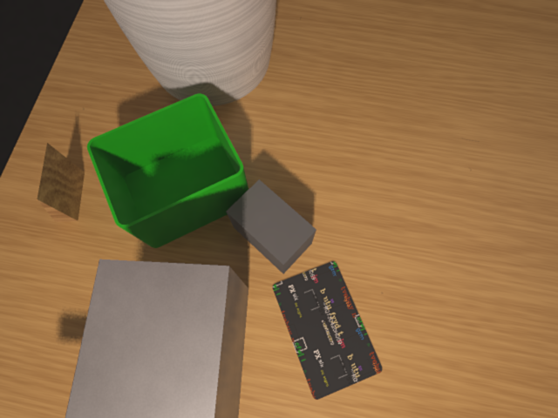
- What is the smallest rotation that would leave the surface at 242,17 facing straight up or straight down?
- About 88 deg.
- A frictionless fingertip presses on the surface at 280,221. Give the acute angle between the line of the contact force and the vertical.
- About 0 deg.
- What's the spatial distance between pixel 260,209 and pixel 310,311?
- About 3.4 inches.
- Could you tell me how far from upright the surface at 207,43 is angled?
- About 3 deg.
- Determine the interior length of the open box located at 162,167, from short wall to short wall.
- About 3.4 inches.
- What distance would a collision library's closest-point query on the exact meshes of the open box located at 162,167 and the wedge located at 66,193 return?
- About 1.4 inches.
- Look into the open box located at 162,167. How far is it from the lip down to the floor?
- About 2.3 inches.
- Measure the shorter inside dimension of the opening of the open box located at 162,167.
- About 2.7 inches.
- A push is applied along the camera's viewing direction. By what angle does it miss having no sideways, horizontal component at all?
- About 19 deg.
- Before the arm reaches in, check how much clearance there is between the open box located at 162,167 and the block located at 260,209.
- About 0.2 inches.
